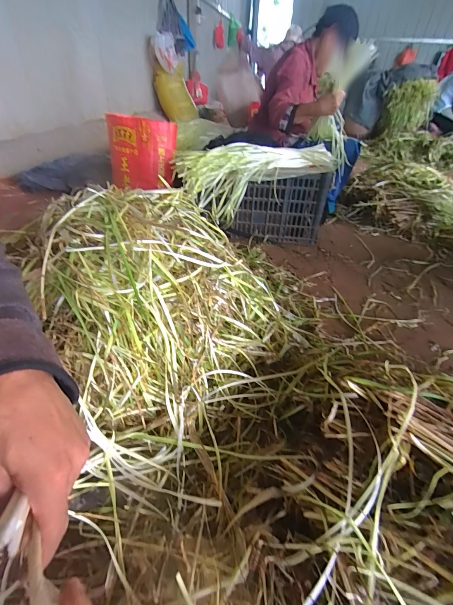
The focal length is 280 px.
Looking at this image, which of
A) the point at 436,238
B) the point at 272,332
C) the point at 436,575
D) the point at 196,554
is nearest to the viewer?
the point at 436,575

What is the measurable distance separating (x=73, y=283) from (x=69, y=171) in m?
1.328

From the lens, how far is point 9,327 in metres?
0.229

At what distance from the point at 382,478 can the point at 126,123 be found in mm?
1367

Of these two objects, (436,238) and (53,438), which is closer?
(53,438)

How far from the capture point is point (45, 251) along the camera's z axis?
476mm

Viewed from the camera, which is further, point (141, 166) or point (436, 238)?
point (436, 238)

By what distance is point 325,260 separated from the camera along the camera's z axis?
3.740ft

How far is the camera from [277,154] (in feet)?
3.596

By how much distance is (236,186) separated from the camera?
103.2cm

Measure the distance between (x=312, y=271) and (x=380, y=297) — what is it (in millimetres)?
239

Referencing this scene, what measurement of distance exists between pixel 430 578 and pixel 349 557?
3.15 inches

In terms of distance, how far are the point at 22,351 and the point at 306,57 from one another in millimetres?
1716

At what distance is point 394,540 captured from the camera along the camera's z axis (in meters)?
0.331

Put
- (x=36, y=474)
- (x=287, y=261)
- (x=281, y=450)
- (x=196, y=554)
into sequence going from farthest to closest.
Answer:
(x=287, y=261)
(x=281, y=450)
(x=196, y=554)
(x=36, y=474)

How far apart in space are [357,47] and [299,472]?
129.1 centimetres

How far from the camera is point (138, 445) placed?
19.23 inches

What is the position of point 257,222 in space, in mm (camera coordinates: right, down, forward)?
(128, -332, 1180)

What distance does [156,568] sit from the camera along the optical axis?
13.86 inches

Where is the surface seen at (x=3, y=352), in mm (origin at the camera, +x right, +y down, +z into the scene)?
(-165, 37, 210)

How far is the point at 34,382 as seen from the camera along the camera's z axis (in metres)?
0.214

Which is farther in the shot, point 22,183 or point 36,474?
point 22,183

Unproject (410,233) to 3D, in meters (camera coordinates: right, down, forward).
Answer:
(0.884, -0.331, 1.364)
